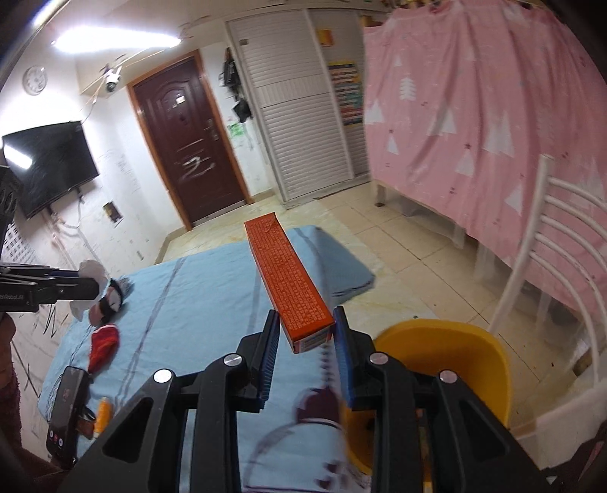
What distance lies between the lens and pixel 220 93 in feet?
6.33

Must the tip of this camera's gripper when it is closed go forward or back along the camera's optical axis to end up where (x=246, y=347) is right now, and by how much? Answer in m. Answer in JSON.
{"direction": "back", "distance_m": 0.039}

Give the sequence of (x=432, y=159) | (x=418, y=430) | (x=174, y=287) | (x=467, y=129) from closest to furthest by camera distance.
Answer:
(x=418, y=430)
(x=174, y=287)
(x=467, y=129)
(x=432, y=159)

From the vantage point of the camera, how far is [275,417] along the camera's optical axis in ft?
0.47

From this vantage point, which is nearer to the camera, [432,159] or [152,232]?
[432,159]

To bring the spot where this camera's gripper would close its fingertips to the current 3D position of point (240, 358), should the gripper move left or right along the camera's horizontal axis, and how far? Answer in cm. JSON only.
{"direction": "left", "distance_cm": 2.5}

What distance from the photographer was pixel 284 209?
7.597ft

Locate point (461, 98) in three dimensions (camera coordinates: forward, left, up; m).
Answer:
(0.751, -0.782, 0.798)

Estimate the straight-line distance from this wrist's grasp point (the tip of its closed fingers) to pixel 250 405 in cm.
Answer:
6.8

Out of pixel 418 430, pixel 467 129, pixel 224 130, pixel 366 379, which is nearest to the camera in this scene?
pixel 418 430

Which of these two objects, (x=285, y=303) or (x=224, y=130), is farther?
(x=224, y=130)

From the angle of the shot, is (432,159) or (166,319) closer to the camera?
(166,319)

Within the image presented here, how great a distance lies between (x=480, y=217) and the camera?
0.89 metres

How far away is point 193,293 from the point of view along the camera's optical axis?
0.30 meters

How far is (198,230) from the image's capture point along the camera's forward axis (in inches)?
99.83

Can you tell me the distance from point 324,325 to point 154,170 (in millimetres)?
2844

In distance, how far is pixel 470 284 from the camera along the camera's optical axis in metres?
1.02

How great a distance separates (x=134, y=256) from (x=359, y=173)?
7.841 ft

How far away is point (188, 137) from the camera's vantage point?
83.55 inches

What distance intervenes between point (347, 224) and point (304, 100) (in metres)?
1.21

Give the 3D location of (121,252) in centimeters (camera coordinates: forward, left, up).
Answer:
(150.1, 151.6, 4.5)

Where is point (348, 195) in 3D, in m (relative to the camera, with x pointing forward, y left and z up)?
(2.209, -0.428, 0.612)

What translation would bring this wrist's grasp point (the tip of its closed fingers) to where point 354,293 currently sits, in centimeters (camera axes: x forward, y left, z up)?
(33.6, -10.2, -3.6)

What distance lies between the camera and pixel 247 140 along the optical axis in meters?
2.33

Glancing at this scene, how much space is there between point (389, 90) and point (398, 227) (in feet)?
3.23

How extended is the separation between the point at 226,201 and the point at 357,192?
5.009 feet

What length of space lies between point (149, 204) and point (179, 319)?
2730mm
